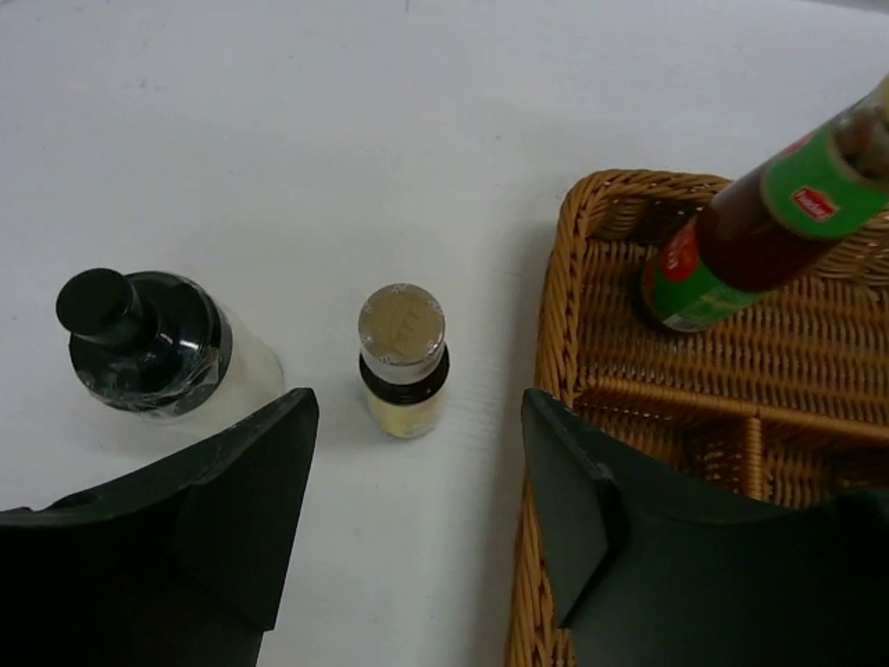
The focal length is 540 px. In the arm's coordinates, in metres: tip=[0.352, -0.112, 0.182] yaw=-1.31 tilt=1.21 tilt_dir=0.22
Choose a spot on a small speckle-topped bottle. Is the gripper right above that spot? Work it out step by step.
Small speckle-topped bottle: pixel (403, 341)
Where the gripper would land: (402, 465)
Gap right in the picture ≈ -0.003 m
Gap up in the picture ≈ 0.024 m
Picture right, in the arm's axes = (cos(yaw), sin(yaw)) = (cos(-1.31), sin(-1.31)) = (0.258, -0.966)
Picture up, in the arm's axes = (-sin(yaw), cos(yaw)) = (0.966, 0.258)
Move = gap right · picture right + gap up · picture up = -0.003 · (0.258, -0.966) + 0.024 · (0.966, 0.258) = (0.022, 0.009) m
New position = tip + move = (0.352, -0.112) + (0.022, 0.009) = (0.374, -0.103) m
Length of the move = √(0.022² + 0.009²) = 0.024 m
Lined up (within 0.02 m)? 0.024 ≥ 0.02, so no
